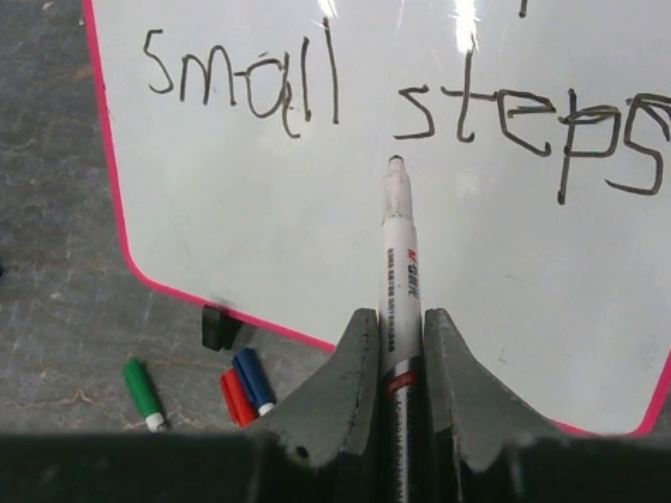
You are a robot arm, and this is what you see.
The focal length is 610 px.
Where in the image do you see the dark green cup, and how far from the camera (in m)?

I don't see a dark green cup.

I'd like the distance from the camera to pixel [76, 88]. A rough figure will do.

Somewhere near 0.55 m.

